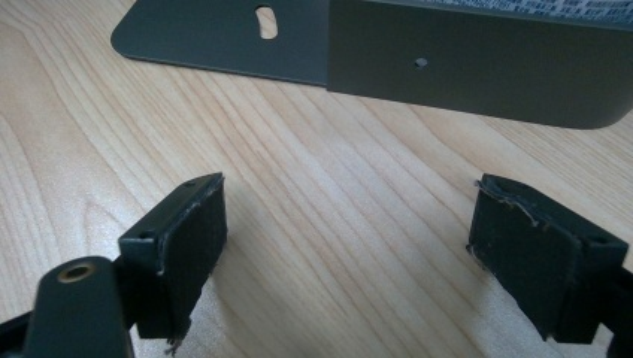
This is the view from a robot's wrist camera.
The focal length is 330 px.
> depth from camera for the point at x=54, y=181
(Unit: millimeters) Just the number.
113
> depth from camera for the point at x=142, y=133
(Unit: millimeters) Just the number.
122
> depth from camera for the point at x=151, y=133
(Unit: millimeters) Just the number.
122
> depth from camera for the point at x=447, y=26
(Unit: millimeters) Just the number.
97
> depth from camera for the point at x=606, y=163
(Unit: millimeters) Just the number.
115
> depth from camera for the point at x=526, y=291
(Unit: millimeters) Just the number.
68
